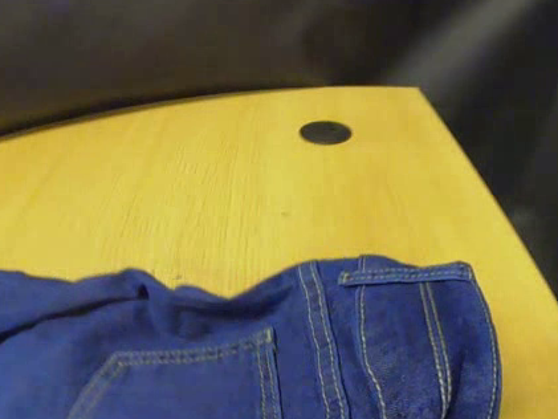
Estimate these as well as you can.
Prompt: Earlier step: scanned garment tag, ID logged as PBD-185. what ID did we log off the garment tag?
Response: The logged tag ID was PBD-185.

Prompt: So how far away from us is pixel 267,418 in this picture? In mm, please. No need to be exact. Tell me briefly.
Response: Roughly 191mm.

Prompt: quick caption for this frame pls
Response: A blue denim garment with pale stitching lies on a light wooden table that has a dark round disc near its far edge.

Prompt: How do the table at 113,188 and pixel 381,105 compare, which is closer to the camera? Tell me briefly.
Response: I'd say the table at 113,188.

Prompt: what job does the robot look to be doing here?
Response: It looks like a garment handling task, maybe folding or picking up a denim item, though no gripper or motion is visible to confirm it.

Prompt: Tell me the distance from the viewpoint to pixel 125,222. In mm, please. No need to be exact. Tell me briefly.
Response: That's 355mm.

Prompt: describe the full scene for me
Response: A blue denim garment with light contrast stitching is bunched along the near side of a yellowish wood surface. A dark round disc, possibly a cable hole cover, sits near the far corner of the table. The background beyond the table is dark, with a soft lighter streak at the upper right.

